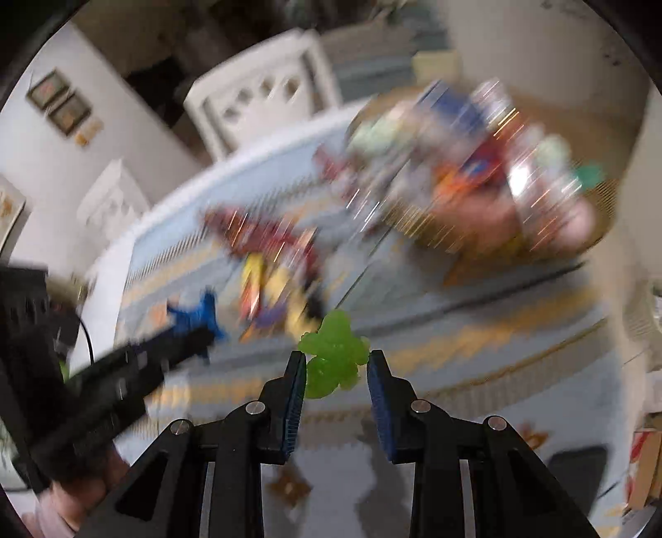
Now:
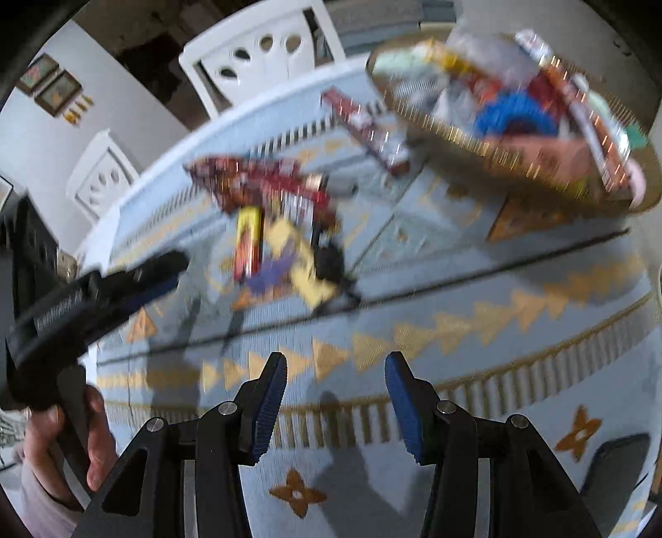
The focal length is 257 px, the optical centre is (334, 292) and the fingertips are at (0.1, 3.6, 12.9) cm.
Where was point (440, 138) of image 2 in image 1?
[398, 210]
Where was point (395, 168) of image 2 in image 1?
[367, 231]
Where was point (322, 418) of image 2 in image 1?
[308, 426]
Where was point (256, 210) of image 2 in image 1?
[259, 261]
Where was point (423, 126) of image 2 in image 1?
[384, 200]
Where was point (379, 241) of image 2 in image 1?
[356, 287]
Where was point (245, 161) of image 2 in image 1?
[251, 215]
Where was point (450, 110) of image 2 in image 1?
[408, 180]
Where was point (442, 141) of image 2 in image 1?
[400, 212]
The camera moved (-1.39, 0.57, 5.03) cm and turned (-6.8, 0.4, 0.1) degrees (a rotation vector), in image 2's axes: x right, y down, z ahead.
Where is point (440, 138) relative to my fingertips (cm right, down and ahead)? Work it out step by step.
Match in image 1: (398, 210)
Lens distortion: too large to triangulate
Depth: about 11.3 cm
Right of the camera: about 5.8 cm
Down from the camera: about -8.4 cm
From the fingertips = (right, down, depth) - fingertips = (5.8, -8.4, 11.3) - (0.1, 3.6, 12.9) = (5.7, -12.0, -1.6) cm
Would closing now pinch that exact spot? no
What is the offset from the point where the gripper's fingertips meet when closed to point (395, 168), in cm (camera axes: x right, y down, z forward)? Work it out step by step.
Match in image 1: (367, 231)
Lens distortion: too large to triangulate
Depth: about 18.0 cm
Right of the camera: about 4.8 cm
Down from the camera: about -9.7 cm
From the fingertips = (right, down, depth) - fingertips = (4.8, -9.7, 18.0) - (0.1, 3.6, 12.9) = (4.7, -13.3, 5.1) cm
Would closing now pinch that exact spot? no
